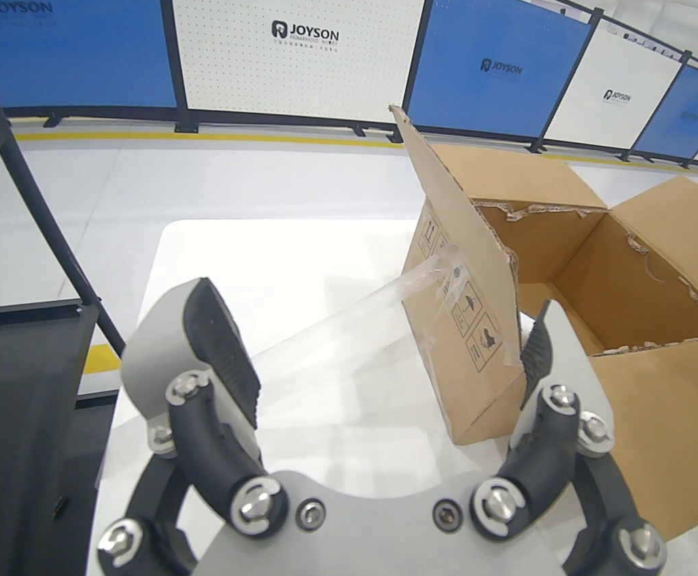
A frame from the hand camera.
When you look at this picture and think about how far things are from the camera, which would you say is nearer, the surface at (283, 117) or the surface at (553, 126)? surface at (283, 117)
Using depth, how far is the surface at (423, 67) from the surface at (626, 122), in meters? Just the number. 2.21
Which is the closer of the two, the surface at (348, 171) or the surface at (150, 183)? surface at (150, 183)
